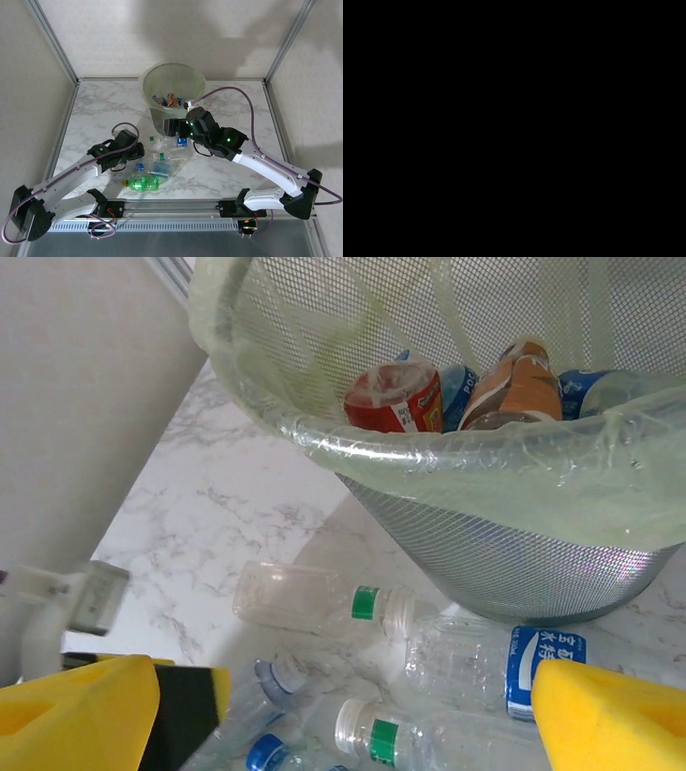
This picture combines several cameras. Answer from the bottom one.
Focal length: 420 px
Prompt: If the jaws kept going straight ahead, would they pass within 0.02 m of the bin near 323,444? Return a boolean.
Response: False

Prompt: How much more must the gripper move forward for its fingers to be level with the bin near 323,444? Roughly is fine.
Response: The bin near 323,444: 6 cm.

